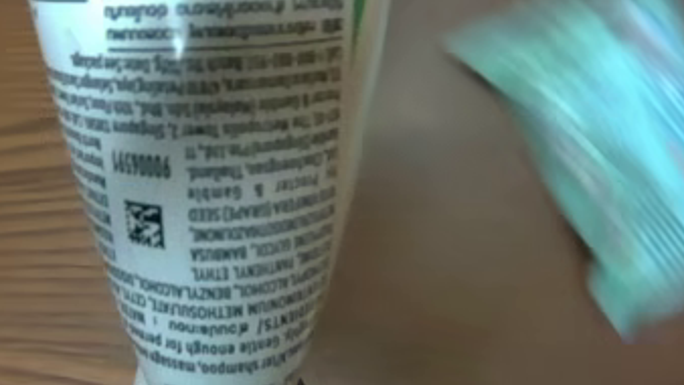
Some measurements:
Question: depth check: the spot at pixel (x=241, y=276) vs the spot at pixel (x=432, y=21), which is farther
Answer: The spot at pixel (x=432, y=21).

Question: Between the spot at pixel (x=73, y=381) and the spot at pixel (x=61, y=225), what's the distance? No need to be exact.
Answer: 8 cm.

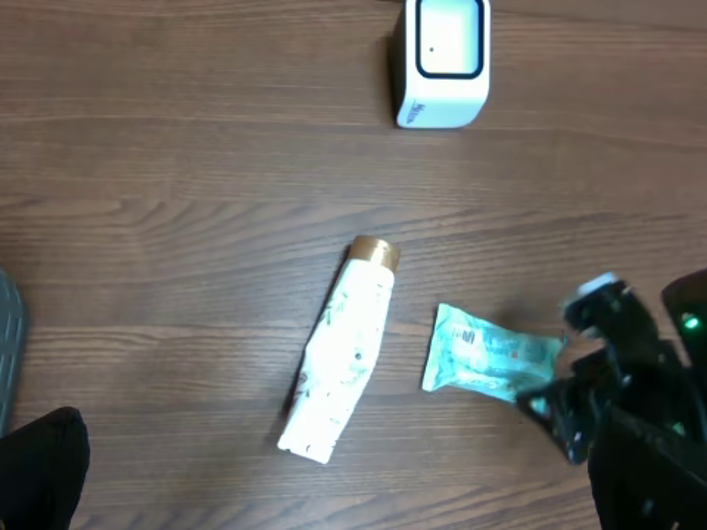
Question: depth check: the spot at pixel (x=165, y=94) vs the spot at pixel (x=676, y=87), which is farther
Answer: The spot at pixel (x=676, y=87).

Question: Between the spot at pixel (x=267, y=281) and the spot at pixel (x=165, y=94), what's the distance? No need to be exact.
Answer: 22 cm.

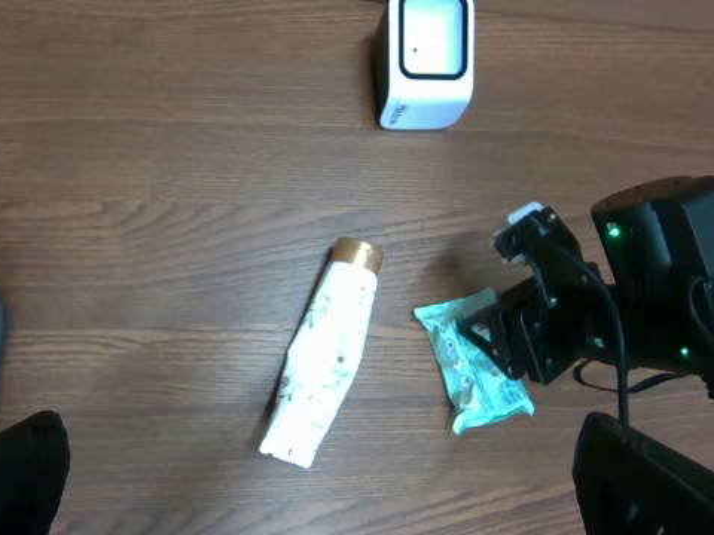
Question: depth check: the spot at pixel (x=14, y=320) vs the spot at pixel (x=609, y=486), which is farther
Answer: The spot at pixel (x=14, y=320).

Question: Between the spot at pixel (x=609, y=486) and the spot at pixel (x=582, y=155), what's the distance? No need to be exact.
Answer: 58 cm.

